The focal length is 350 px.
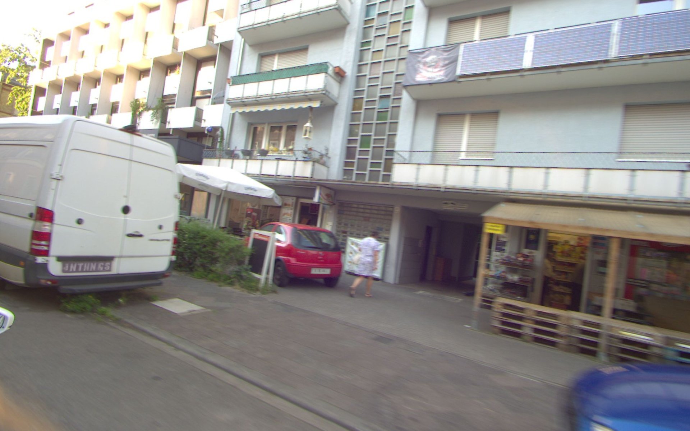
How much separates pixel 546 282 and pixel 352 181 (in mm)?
6590

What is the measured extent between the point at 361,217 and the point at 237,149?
641cm

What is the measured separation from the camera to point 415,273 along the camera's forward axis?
12.5 meters

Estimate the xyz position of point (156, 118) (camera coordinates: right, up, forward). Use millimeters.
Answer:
(-14057, 7553, 26154)

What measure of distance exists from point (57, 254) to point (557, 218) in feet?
25.7

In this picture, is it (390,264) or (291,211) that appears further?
(291,211)

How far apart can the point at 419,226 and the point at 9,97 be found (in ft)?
189

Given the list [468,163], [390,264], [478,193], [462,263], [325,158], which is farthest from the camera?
[462,263]

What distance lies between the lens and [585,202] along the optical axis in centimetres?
769

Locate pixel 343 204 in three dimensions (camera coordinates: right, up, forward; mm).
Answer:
(-100, 698, 12615)

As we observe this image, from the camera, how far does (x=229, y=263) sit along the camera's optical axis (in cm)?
762

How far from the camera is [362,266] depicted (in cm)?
826

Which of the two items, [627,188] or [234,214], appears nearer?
[627,188]

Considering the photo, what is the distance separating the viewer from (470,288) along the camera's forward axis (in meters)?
13.2

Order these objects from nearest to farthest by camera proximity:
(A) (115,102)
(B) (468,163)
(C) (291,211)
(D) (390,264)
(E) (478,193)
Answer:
1. (E) (478,193)
2. (B) (468,163)
3. (D) (390,264)
4. (C) (291,211)
5. (A) (115,102)

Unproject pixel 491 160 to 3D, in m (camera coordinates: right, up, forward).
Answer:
(3.90, 1.68, 9.58)

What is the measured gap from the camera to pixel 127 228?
5179 millimetres

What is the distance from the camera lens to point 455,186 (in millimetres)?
10167

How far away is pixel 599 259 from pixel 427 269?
6.55 m

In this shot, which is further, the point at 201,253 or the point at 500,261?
the point at 500,261

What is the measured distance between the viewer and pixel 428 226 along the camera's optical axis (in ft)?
45.5

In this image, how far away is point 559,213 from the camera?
721 centimetres

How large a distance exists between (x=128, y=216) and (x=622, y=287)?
10150 mm
